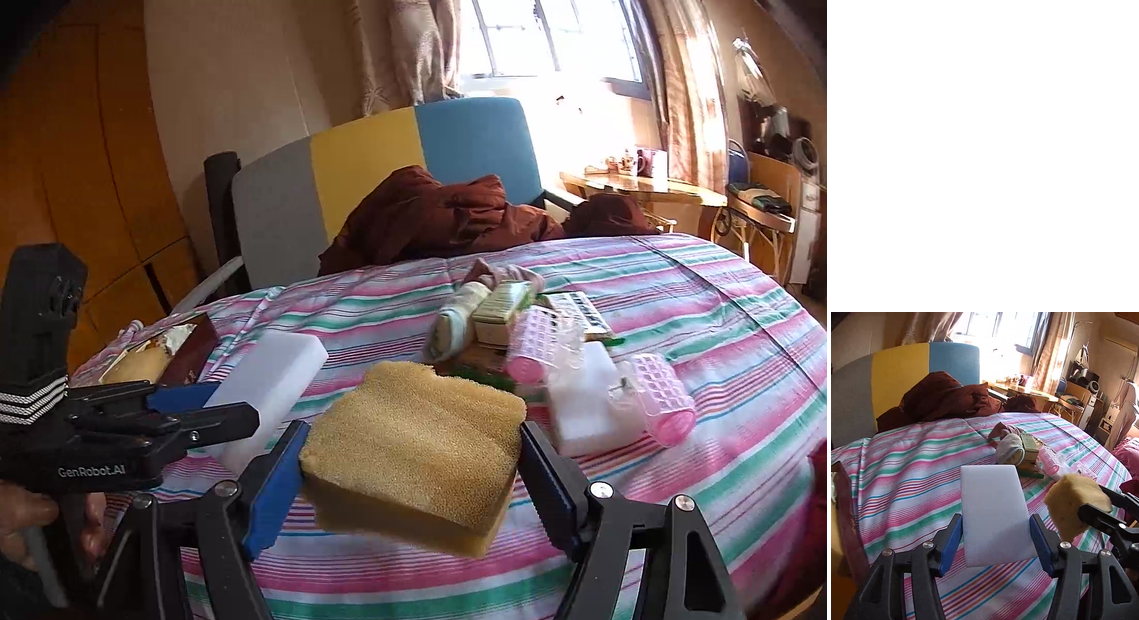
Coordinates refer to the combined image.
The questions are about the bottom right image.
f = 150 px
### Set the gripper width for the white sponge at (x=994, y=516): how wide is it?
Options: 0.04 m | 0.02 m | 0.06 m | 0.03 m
0.06 m

